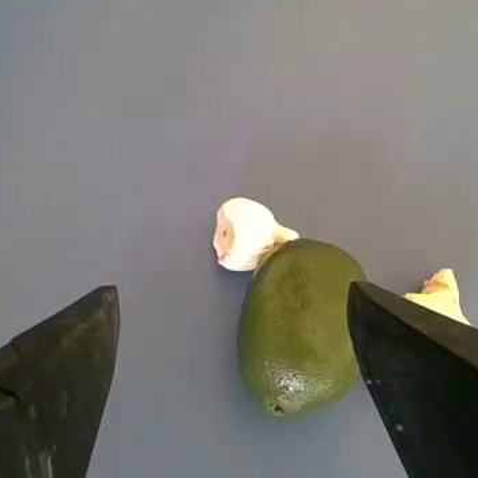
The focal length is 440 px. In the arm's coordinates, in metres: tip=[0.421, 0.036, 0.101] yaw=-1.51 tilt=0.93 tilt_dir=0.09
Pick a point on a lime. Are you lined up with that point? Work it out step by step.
Lime: at (298, 323)
Going straight down, the gripper lands at: (222, 394)
Error right in the image ≈ 0.027 m
Error up in the image ≈ 0.014 m
Image right, in the arm's axes = (cos(yaw), sin(yaw)) = (cos(-1.51), sin(-1.51)) = (0.061, -0.998)
Image up, in the arm's axes = (-sin(yaw), cos(yaw)) = (0.998, 0.061)
Move = error right × image right + error up × image up = 0.027 × (0.061, -0.998) + 0.014 × (0.998, 0.061) = (0.016, -0.026) m
New position = tip + move = (0.421, 0.036) + (0.016, -0.026) = (0.437, 0.010) m
Distance to move = √(0.016² + (-0.026)²) = 0.031 m
Lined up (within 0.02 m)? 0.031 ≥ 0.02, so no
